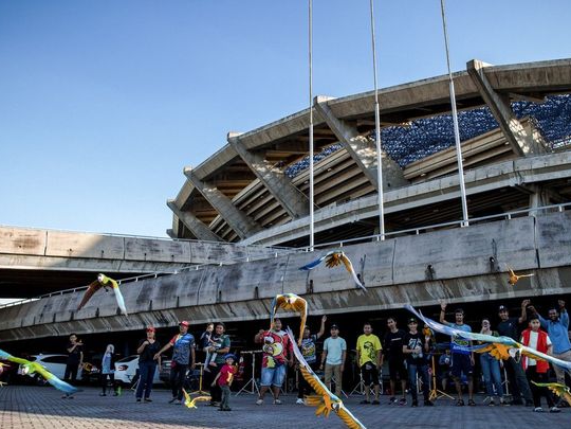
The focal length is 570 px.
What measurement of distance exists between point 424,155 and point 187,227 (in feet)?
106

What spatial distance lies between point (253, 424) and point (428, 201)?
2808cm

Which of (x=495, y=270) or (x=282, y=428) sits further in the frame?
(x=495, y=270)

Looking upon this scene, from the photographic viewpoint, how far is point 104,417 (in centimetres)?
828

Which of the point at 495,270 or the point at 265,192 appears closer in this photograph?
the point at 495,270

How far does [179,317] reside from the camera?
2176cm

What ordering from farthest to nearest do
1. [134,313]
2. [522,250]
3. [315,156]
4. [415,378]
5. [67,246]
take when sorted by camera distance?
[315,156] → [67,246] → [134,313] → [522,250] → [415,378]

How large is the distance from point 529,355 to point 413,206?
30.0m

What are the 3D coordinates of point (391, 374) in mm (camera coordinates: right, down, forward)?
(2129, 3199, 11236)

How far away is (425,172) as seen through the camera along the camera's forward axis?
128ft

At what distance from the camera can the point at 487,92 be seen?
30477 mm

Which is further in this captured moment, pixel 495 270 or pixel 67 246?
pixel 67 246

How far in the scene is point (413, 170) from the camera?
39737mm

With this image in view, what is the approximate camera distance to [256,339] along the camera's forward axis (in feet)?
38.5

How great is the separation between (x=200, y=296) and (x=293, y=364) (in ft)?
31.2

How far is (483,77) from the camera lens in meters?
30.1

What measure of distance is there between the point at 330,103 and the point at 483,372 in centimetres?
2828

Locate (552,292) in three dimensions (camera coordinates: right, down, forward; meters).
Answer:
(6.54, 1.92, 13.51)

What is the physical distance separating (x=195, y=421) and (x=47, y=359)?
749 inches

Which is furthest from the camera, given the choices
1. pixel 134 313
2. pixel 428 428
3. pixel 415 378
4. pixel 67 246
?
pixel 67 246

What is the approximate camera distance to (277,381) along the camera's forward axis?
11394 millimetres

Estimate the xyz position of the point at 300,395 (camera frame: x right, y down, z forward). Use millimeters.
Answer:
(321, 3734, 11707)

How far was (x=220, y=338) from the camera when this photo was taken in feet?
37.1
